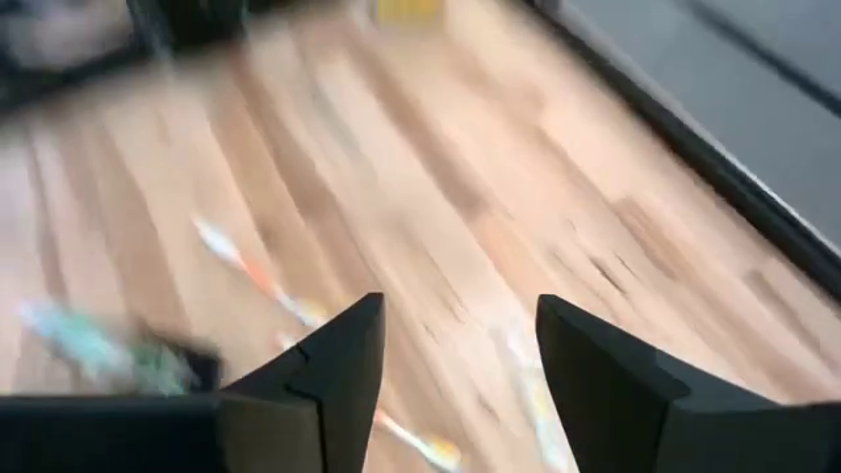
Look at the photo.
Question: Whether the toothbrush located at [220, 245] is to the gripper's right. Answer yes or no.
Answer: no

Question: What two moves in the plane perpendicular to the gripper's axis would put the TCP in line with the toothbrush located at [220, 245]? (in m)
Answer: 0.212 meters left, 0.100 meters down

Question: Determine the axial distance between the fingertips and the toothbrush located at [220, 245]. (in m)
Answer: 0.297 meters

